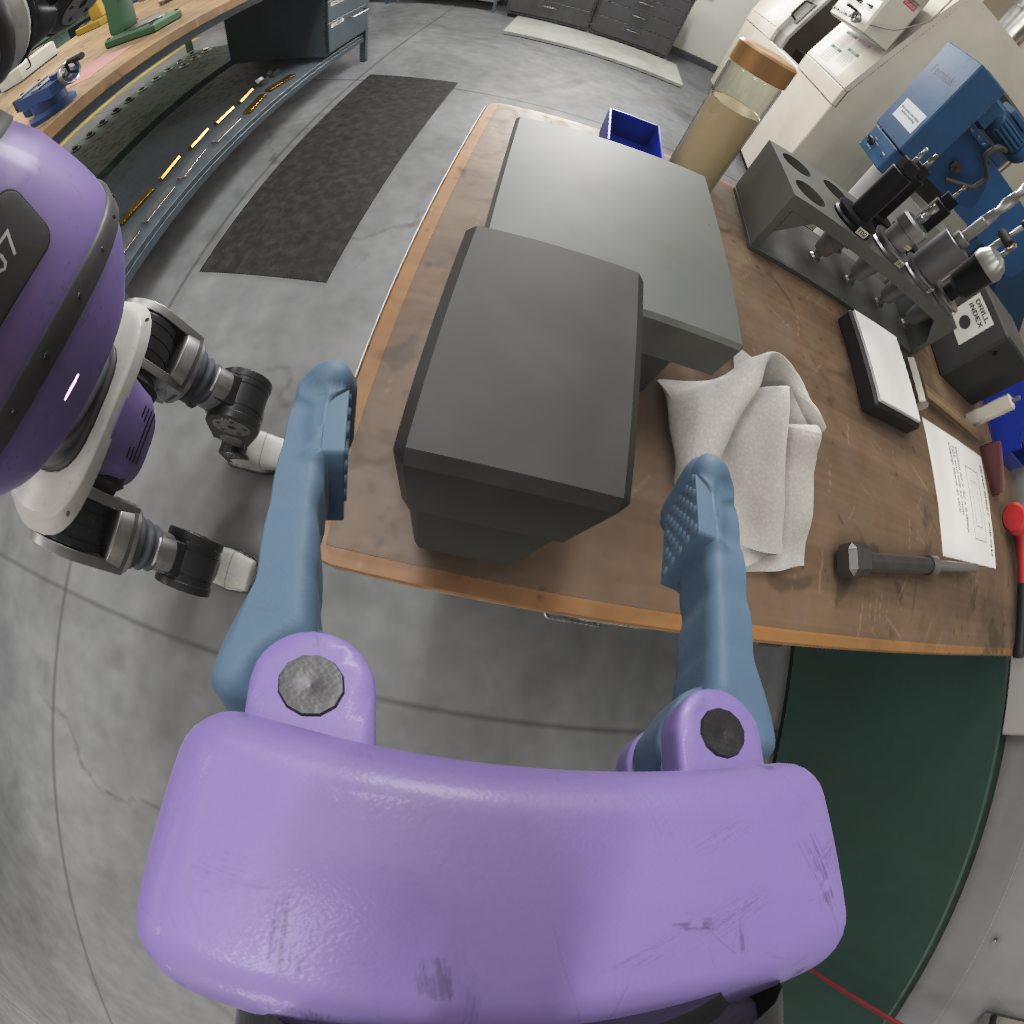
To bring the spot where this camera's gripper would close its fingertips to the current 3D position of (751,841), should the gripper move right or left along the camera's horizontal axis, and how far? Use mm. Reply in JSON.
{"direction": "right", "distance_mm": 25}

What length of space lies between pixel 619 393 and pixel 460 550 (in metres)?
0.162

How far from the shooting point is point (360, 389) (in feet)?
1.043

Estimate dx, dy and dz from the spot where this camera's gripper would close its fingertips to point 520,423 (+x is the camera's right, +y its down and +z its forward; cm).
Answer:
(-0.1, -0.5, -0.2)

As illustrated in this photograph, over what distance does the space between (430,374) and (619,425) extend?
6.1 cm

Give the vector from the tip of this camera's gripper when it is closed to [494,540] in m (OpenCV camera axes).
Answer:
(-0.012, 0.035, 0.089)

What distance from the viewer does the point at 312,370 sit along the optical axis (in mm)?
109

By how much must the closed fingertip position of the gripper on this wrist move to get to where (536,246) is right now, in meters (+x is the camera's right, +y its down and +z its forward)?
(0.006, -0.080, 0.016)

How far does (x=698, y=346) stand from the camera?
9.74 inches

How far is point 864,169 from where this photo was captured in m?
1.378

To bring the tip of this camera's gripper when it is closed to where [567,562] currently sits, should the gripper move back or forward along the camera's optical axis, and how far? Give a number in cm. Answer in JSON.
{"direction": "forward", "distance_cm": 18.4}

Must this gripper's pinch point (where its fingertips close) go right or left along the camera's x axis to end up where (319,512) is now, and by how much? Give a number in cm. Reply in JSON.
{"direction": "left", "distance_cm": 4.3}

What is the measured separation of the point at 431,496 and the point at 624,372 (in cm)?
7.9

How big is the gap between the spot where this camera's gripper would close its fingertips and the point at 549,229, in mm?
177

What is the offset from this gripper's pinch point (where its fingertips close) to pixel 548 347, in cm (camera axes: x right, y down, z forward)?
(0.9, -3.2, 0.6)

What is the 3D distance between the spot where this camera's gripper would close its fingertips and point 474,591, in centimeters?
18.6

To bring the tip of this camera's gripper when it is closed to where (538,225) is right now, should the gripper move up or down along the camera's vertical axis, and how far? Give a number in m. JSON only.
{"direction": "up", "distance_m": 0.150}

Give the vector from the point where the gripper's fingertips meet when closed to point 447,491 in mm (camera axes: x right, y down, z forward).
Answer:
(-24, 15, 11)

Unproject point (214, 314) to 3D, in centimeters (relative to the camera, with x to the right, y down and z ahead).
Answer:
(-101.2, -67.2, 119.2)

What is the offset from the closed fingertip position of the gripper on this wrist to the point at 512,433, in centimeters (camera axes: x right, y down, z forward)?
(-0.3, -0.2, -0.4)
